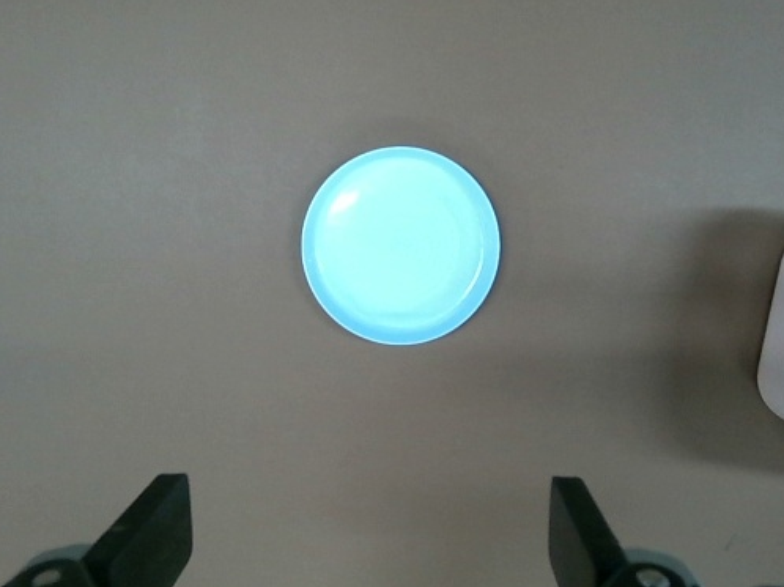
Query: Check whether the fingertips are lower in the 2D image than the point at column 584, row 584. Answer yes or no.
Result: no
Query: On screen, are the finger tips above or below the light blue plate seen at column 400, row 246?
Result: below
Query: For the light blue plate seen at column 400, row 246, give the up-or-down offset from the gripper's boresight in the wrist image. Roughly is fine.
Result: up 6 centimeters
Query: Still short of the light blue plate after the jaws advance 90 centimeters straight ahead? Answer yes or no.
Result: no
